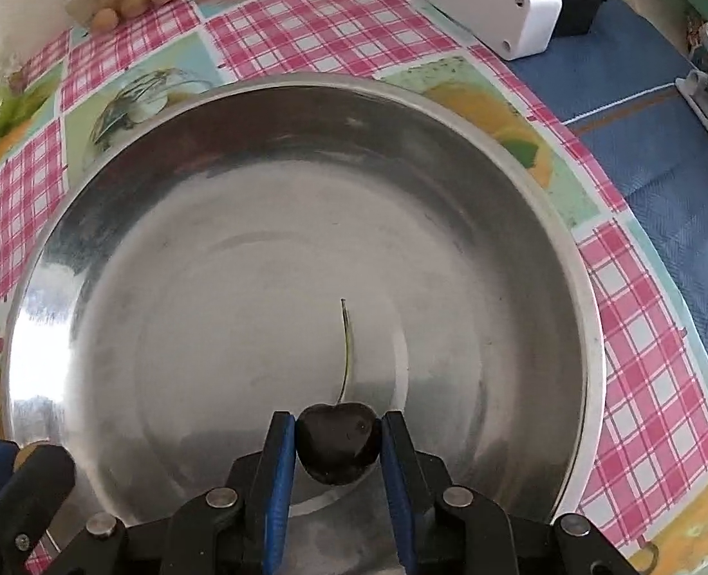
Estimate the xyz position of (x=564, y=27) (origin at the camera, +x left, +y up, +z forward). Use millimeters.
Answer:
(-133, 166, 182)

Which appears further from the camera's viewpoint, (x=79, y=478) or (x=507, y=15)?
(x=507, y=15)

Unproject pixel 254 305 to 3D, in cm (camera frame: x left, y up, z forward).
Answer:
(3.9, -0.7, 15.2)

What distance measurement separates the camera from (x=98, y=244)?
6.10 inches

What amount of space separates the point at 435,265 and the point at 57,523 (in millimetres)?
185

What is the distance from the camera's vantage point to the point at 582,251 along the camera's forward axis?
145 mm

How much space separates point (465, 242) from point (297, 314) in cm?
6.9

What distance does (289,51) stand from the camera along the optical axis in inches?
7.77

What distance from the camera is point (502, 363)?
5.11 inches

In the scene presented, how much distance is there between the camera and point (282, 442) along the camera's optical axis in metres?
0.099

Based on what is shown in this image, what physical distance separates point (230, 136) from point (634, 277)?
0.185 metres

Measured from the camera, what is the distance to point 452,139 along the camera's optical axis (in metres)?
0.132

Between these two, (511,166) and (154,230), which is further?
(154,230)

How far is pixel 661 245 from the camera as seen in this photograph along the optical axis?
14.2 cm

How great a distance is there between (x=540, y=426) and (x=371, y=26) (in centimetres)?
22.4

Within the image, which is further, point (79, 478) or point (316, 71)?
point (316, 71)

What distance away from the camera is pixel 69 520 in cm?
10.8

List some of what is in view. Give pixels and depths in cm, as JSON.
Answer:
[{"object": "dark cherry", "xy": [338, 442], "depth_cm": 10.7}]
